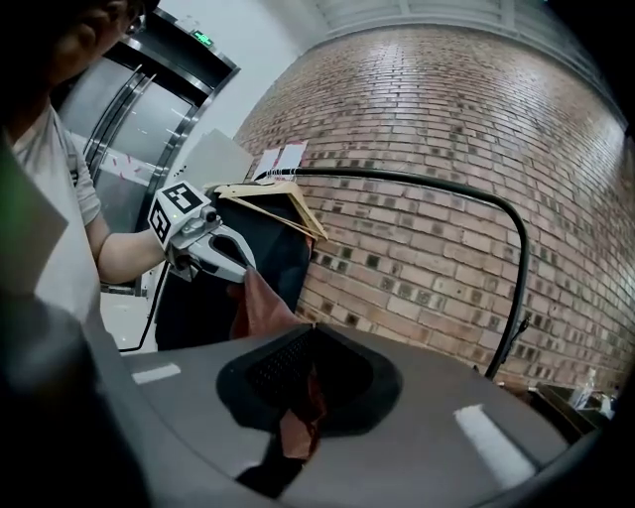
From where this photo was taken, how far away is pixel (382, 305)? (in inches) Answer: 20.1 inches.
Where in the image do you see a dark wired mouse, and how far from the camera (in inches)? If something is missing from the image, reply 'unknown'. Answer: unknown
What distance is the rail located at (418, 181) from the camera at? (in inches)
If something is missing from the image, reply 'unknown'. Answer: 13.1 inches.
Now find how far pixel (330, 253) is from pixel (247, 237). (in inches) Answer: 13.6 inches.
